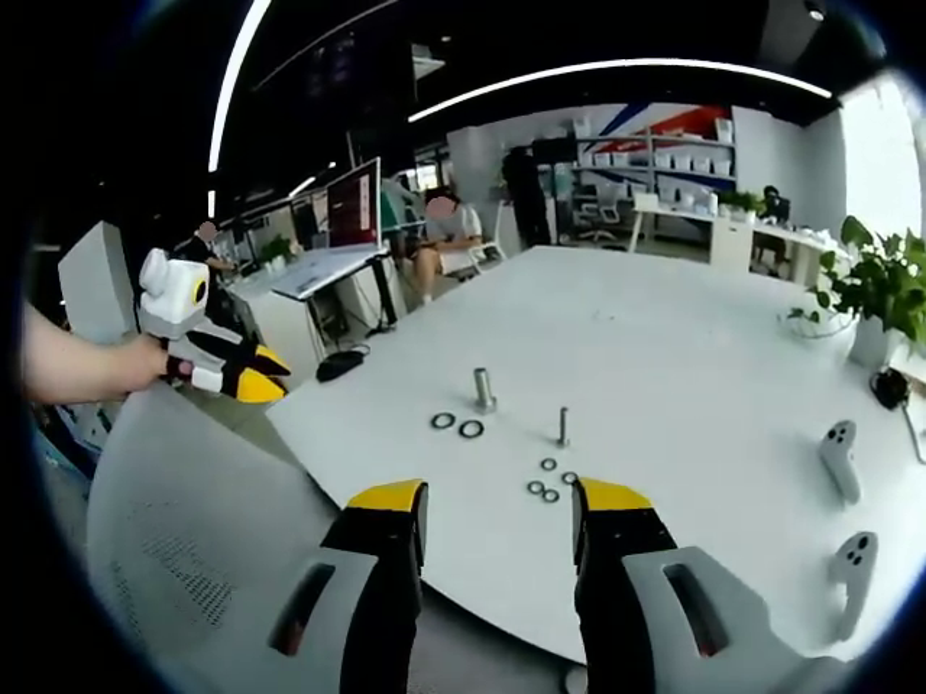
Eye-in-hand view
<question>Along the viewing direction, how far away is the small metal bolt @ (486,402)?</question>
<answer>Approximately 41.1 centimeters.</answer>
